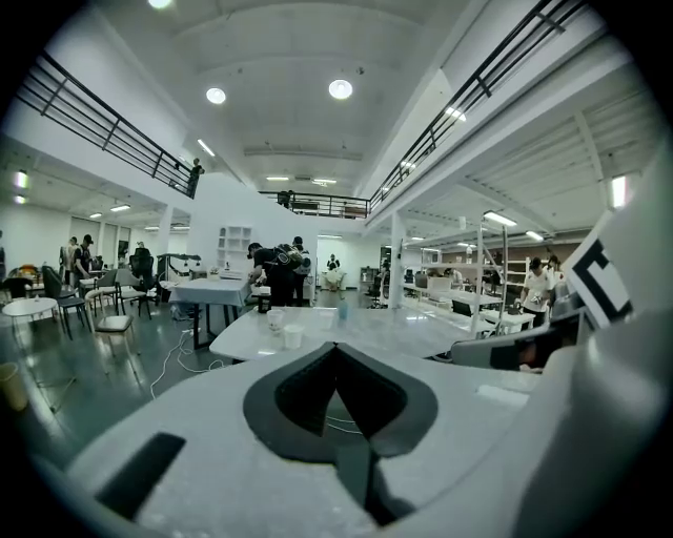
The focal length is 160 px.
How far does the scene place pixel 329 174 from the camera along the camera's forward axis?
6.11 meters

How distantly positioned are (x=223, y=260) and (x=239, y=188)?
6.701ft

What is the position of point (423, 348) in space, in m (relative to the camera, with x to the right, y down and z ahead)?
(0.354, 0.344, 0.563)

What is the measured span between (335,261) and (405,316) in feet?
16.49

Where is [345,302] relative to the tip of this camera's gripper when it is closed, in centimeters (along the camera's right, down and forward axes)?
(4.2, 16.7, 81.3)

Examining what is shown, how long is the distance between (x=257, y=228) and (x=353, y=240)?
359.4 centimetres

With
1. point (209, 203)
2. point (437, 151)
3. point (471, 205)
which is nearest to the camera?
point (437, 151)

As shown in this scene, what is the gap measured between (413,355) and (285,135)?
6.71 m

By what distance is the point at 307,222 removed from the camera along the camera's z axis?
4.25 m

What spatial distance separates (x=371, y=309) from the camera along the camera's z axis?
1.14 m

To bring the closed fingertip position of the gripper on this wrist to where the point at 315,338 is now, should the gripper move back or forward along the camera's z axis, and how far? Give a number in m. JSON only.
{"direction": "forward", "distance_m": 0.522}

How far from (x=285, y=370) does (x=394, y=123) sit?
5749 mm

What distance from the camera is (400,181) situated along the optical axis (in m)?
3.67

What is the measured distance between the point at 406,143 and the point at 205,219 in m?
6.38

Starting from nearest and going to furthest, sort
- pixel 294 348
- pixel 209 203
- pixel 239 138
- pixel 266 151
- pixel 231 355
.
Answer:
1. pixel 231 355
2. pixel 294 348
3. pixel 209 203
4. pixel 239 138
5. pixel 266 151

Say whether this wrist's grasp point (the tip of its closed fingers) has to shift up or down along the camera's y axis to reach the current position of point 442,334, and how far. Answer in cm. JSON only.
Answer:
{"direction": "down", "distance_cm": 30.1}

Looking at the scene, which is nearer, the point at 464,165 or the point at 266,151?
the point at 464,165

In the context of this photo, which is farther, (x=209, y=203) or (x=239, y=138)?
(x=239, y=138)

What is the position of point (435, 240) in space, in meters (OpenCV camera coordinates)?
(1.657, -0.417, 2.404)

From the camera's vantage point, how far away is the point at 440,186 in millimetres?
2167

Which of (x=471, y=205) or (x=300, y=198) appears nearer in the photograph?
(x=471, y=205)

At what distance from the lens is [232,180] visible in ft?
12.44

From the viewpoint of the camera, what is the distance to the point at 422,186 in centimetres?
246.5

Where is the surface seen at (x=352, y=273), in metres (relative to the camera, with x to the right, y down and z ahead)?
(0.611, 0.340, 6.092)

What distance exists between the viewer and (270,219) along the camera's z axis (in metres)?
3.95

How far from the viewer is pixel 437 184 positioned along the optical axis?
2.12m

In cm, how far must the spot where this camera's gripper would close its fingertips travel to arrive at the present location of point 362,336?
64.1
